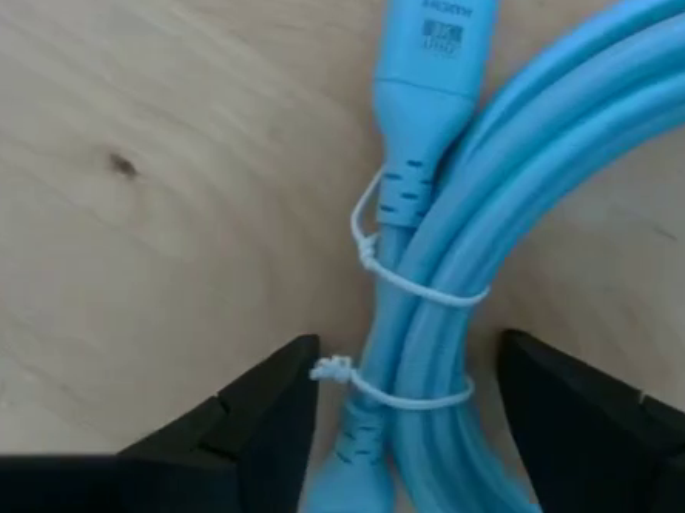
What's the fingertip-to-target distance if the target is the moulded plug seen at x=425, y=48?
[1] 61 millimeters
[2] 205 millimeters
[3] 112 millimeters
[1]
